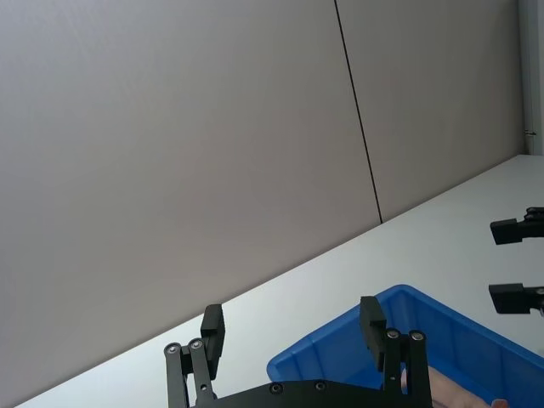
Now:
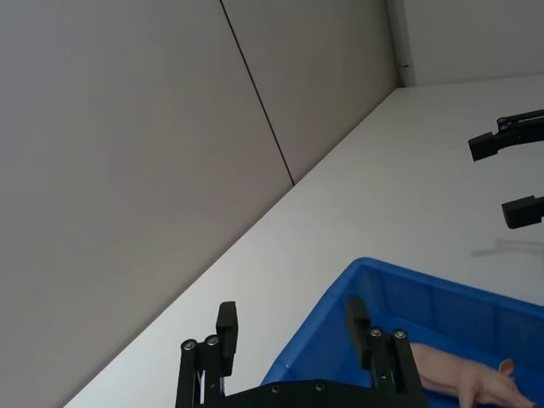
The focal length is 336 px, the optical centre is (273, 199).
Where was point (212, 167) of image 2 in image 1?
[310, 190]
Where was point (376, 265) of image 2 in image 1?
[413, 293]
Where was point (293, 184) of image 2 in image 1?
[381, 222]
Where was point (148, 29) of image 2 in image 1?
[284, 78]
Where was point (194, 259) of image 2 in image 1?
[277, 260]
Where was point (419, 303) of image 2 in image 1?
[443, 334]
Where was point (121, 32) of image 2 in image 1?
[265, 79]
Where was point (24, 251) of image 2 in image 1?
[167, 214]
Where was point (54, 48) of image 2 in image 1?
[220, 86]
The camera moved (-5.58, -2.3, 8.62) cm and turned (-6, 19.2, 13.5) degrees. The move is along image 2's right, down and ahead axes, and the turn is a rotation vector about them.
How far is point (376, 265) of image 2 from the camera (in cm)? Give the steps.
In image 1: (413, 293)
Lens distortion: small
With the camera's turn undone = (413, 293) rotated by (6, -19.2, -13.5) degrees = (305, 231)
Disparity in x = 305 - 376 = -71 px
Pixels from centre = 305 - 273 = 32 px
Depth = (focal length × move right - pixels from centre × move ahead) / disparity = (336 × (-5.58) - 32 × 8.62) / (-71) = (-1874.88 - 275.84) / (-71) = -2150.72 / (-71) = 30.3 cm
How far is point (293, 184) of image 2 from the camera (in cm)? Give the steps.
In image 1: (381, 222)
Lens distortion: small
With the camera's turn undone = (381, 222) rotated by (6, -19.2, -13.5) degrees = (264, 175)
Disparity in x = 264 - 293 = -29 px
Pixels from centre = 264 - 273 = -9 px
Depth = (focal length × move right - pixels from centre × move ahead) / disparity = (336 × (-5.58) - (-9) × 8.62) / (-29) = (-1874.88 - (-77.58)) / (-29) = -1797.3 / (-29) = 62.0 cm
